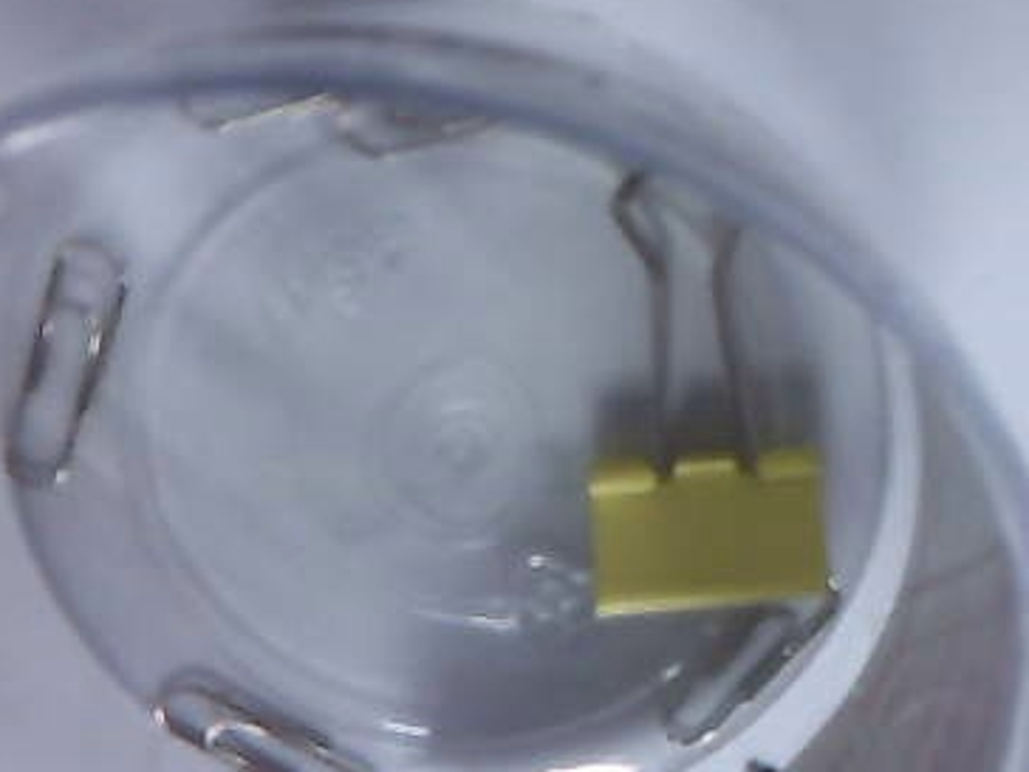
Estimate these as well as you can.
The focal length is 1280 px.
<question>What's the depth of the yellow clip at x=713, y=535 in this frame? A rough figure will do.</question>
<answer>14 centimetres</answer>
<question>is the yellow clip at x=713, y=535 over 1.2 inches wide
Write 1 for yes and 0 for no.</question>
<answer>0</answer>
